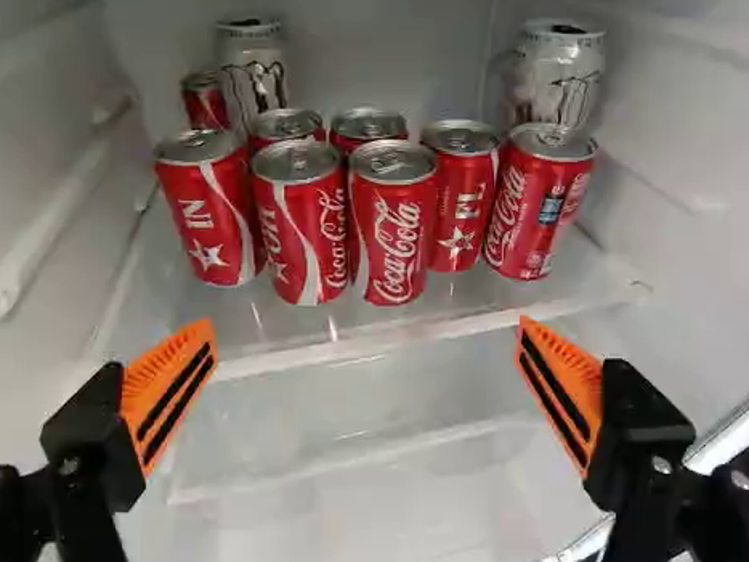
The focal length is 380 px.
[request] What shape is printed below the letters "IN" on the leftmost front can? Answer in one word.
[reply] Star
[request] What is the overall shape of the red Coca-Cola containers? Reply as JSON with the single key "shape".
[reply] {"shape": "cylinder"}
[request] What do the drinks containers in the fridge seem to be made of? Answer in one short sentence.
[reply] They seem to be made of metal.
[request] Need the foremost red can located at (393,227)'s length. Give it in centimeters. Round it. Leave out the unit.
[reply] 11
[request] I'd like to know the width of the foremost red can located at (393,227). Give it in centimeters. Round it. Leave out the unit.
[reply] 5
